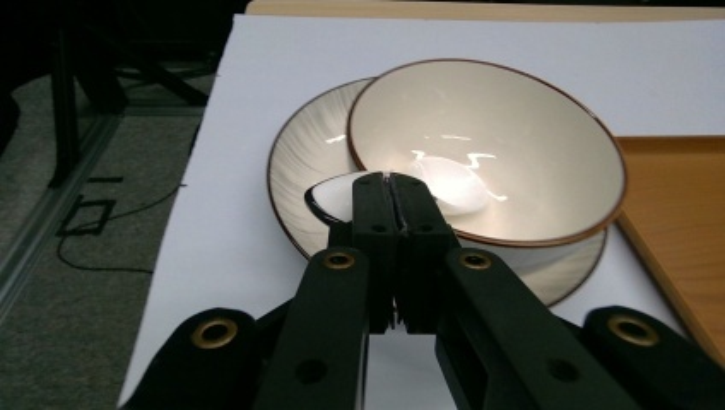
the point at (642, 374) depth	5 cm
closer: the point at (53, 228) or the point at (229, 272)	The point at (229, 272)
the point at (642, 374) ↔ the point at (229, 272) distance	17 cm
the point at (226, 38) camera depth	139 cm
the point at (640, 216) depth (from camera)	22 cm
